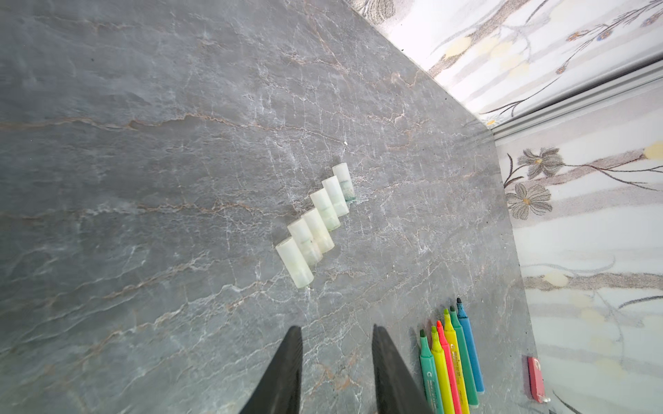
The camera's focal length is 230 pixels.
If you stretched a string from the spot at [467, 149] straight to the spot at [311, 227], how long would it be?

450 millimeters.

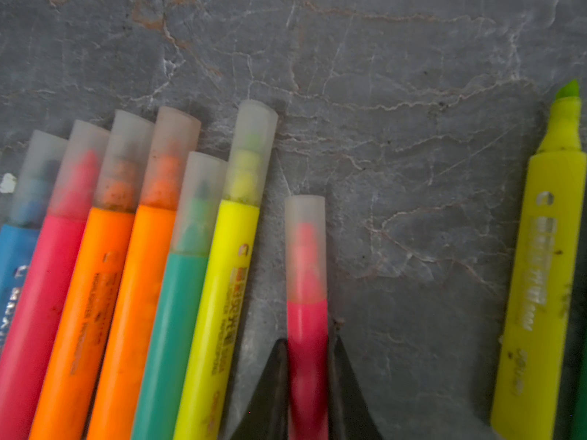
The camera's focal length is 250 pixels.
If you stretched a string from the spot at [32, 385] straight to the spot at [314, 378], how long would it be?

106 millimeters.

